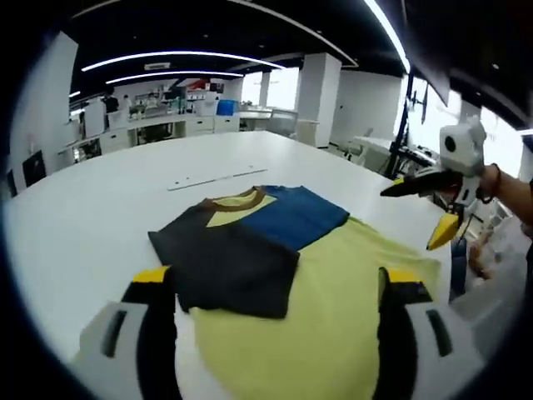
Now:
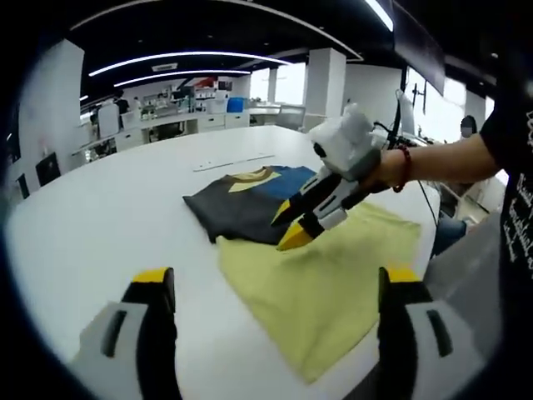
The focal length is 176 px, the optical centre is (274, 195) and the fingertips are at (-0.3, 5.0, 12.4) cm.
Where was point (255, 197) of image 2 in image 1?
[241, 237]
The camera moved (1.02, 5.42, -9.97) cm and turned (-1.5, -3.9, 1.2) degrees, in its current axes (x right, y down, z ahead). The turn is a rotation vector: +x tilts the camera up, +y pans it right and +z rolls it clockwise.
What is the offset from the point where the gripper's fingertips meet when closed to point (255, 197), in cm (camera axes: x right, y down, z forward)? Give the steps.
In image 1: (241, 237)
Lens distortion: small
Corrected for the turn = (241, 237) rotated by (1.5, 3.9, -1.2) degrees = (254, 232)
Disparity in y = 232 - 197 = 35 px
Pixels from centre = 232 - 195 = 37 px
Depth = (focal length * move down - pixels from centre * move ahead) / disparity = (176 * 5.42 - 37 * (-9.97)) / 35 = (953.92 - (-368.89)) / 35 = 1322.81 / 35 = 37.8 cm
Right of the camera = (x - centre x) * depth / focal length = (255 - 274) * 37.8 / 176 = -4.1 cm
Down from the camera = (y - centre y) * depth / focal length = (197 - 195) * 37.8 / 176 = 0.4 cm
Offset = (right, down, depth) - fingertips = (-4.1, 0.4, 37.8) - (-0.3, 5.0, 12.4) = (-3.8, -4.6, 25.4) cm
Between the fingers? no
